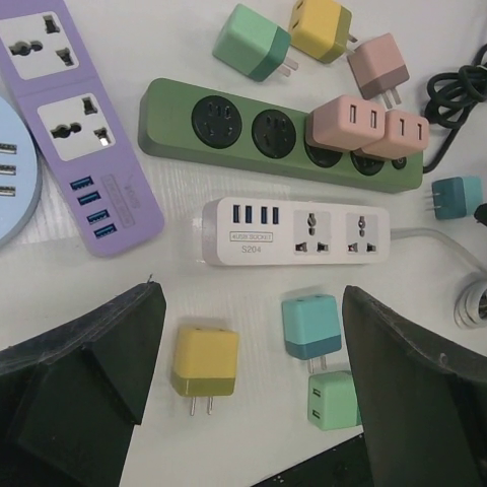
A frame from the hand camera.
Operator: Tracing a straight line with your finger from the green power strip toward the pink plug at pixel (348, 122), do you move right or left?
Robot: Right.
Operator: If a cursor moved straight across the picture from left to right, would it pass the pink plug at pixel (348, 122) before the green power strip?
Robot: No.
